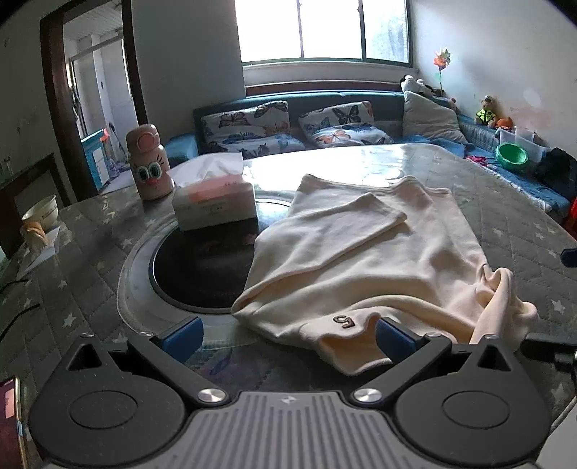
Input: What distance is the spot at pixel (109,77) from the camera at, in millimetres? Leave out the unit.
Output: 2680
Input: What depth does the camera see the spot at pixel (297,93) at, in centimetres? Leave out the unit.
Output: 179.1
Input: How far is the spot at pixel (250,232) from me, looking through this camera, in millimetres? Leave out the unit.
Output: 369
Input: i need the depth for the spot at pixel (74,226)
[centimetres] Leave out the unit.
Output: 45.0
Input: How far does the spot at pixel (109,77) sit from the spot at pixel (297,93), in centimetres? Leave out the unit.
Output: 327.3
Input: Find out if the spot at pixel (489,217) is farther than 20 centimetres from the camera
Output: Yes
